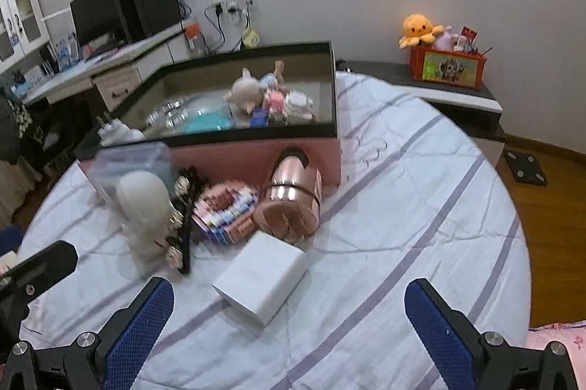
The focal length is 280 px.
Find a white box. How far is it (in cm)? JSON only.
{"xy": [268, 268], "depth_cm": 16.3}
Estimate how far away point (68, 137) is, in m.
1.358
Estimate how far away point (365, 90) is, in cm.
33.5
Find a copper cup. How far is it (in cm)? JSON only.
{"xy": [288, 208], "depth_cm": 17.9}
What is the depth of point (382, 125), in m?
0.276
